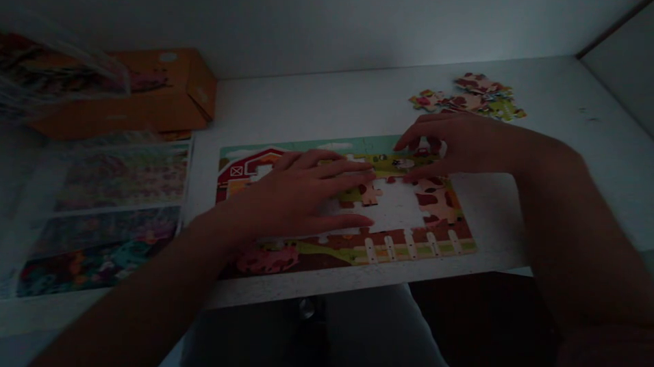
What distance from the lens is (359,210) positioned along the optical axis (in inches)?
10.39

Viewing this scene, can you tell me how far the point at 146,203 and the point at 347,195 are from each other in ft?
0.833

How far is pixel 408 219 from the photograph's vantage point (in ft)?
0.836

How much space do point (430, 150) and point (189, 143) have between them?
1.137 ft

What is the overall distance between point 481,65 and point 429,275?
0.466m

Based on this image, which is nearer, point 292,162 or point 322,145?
point 292,162

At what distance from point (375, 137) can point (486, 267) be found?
0.264 m

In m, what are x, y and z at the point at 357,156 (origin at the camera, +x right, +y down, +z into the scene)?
(0.045, -0.051, 0.302)

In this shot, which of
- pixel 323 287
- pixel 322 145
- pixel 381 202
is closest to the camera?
pixel 323 287

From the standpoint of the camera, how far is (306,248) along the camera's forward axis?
0.247 meters

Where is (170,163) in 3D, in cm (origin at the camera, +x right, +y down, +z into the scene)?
(-21.3, -3.5, 31.3)

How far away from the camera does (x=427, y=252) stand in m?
0.234

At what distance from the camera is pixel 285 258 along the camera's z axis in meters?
0.243

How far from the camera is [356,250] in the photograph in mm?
241

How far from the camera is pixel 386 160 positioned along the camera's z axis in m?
0.295

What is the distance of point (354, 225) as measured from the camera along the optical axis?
0.742 ft

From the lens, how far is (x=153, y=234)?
26.9 centimetres

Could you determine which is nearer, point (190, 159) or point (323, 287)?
point (323, 287)

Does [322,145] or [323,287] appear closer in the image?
[323,287]

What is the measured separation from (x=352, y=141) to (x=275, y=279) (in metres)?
0.256

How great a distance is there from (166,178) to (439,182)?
36.3 centimetres

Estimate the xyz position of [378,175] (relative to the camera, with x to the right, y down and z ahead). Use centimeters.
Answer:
(7.2, -1.4, 28.7)

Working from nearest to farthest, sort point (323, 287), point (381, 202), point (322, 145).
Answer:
point (323, 287) → point (381, 202) → point (322, 145)
